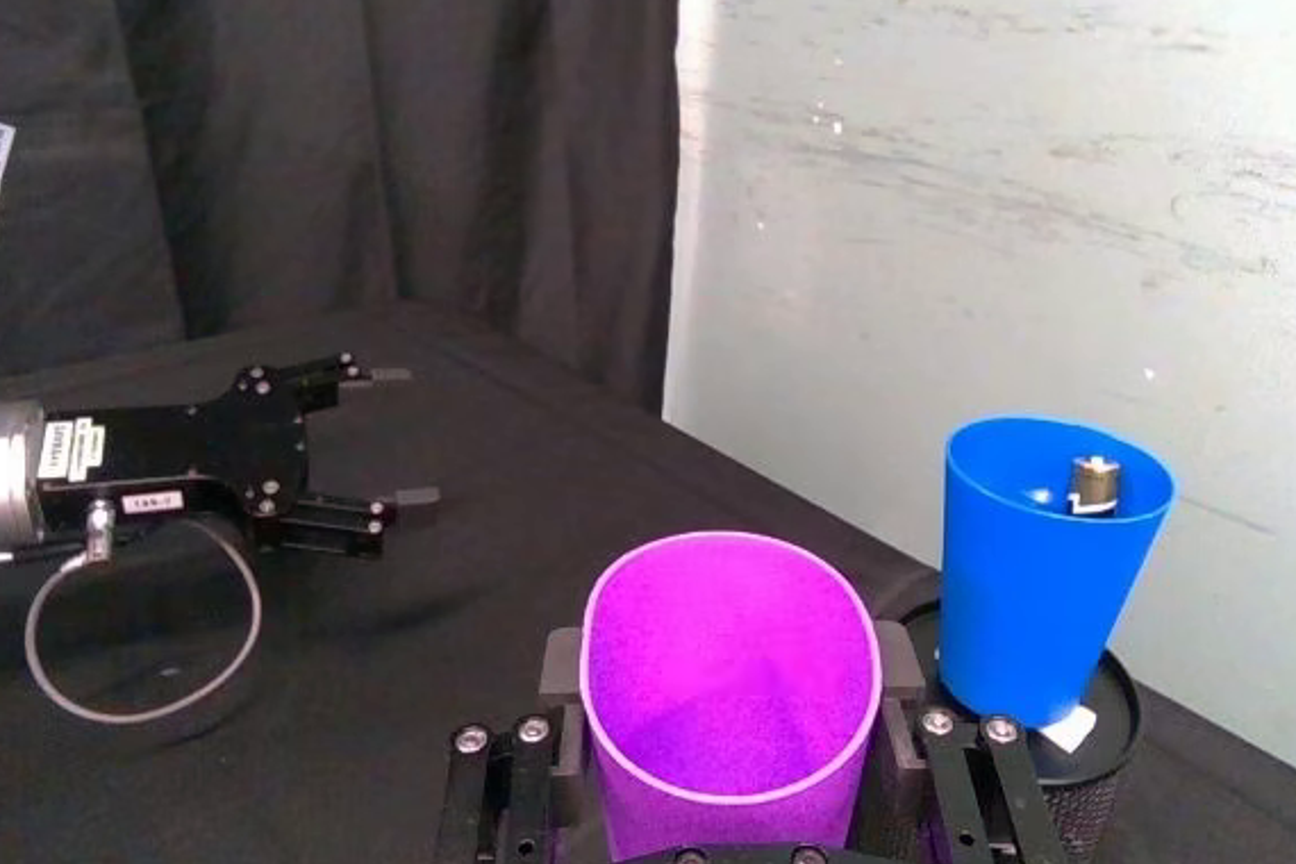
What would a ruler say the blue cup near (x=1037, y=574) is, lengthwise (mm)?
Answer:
93 mm, roughly.
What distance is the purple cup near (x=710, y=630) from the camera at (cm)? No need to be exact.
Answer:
17 cm or so.
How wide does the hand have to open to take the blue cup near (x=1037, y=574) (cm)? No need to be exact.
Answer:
My estimate is 5 cm.
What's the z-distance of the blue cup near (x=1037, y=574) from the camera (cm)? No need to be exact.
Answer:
That's 24 cm.
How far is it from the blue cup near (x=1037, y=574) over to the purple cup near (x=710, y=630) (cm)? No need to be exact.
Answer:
12 cm
